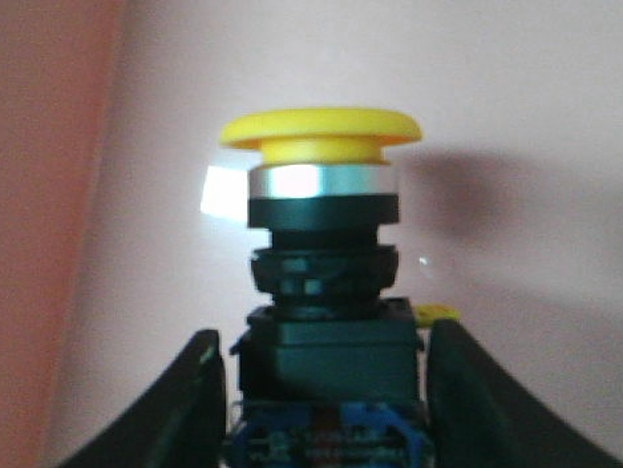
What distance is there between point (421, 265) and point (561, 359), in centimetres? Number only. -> 4.8
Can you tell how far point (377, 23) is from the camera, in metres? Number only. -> 0.194
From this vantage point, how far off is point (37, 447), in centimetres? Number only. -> 21.0
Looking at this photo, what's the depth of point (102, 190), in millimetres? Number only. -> 207
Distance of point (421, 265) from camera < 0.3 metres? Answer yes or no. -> yes
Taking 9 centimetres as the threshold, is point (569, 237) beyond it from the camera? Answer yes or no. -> yes
